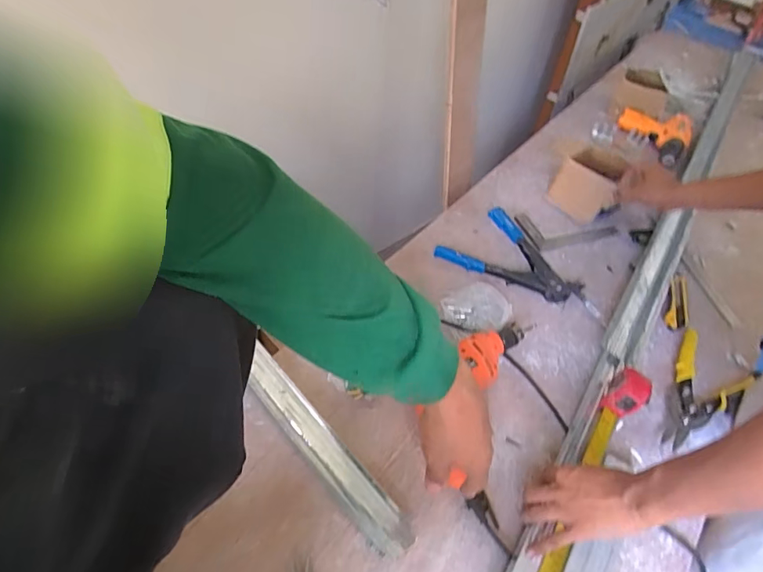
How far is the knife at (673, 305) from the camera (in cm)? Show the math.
Edges: (675, 274), (675, 330)
Physical size across the view ≈ 10.1 cm
Size in pixels = 330 − 274 = 56 px
Focal length ≈ 470 px
Distance = focal length × physical size ÷ size in pixels = 470 × 10.1 ÷ 56 = 84.8 cm
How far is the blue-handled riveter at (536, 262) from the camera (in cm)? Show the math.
Edges: (433, 251), (599, 316)
Physical size across the view ≈ 34.0 cm
Size in pixels = √((599 − 433)² + (316 − 251)²) = 178 px
Distance = focal length × physical size ÷ size in pixels = 470 × 34.0 ÷ 178 = 89.8 cm
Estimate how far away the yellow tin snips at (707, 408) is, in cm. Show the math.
Edges: (693, 329), (673, 451)
Physical size across the view ≈ 19.2 cm
Size in pixels = √((693 − 673)² + (451 − 329)²) = 124 px
Distance = focal length × physical size ÷ size in pixels = 470 × 19.2 ÷ 124 = 72.8 cm
